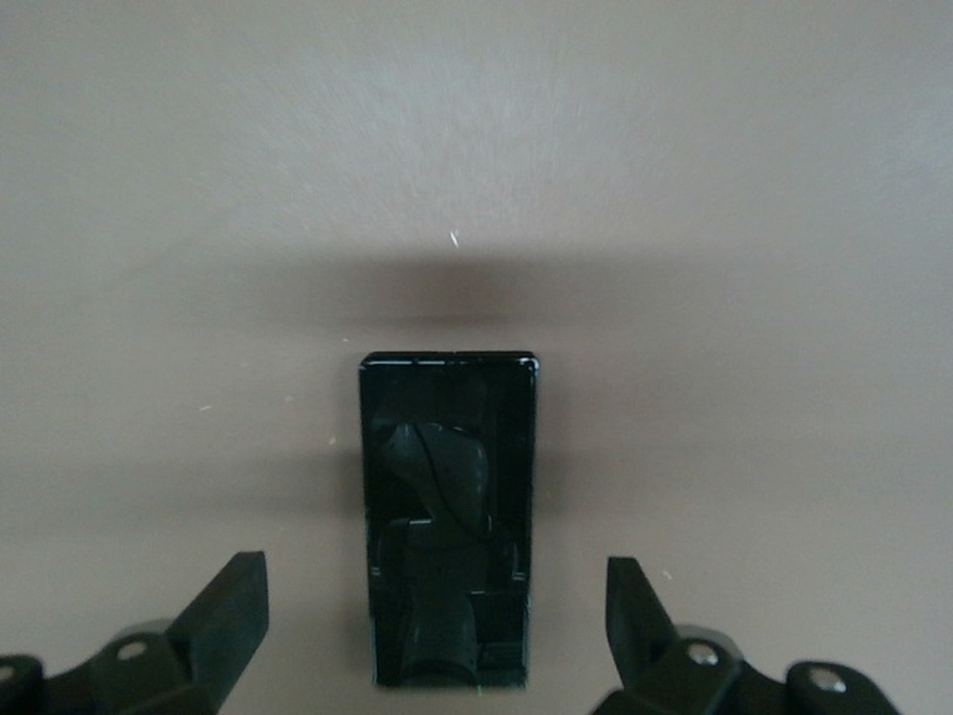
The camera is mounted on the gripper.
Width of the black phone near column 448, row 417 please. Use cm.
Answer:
6.8 cm.
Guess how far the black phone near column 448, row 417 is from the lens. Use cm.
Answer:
22.9 cm.
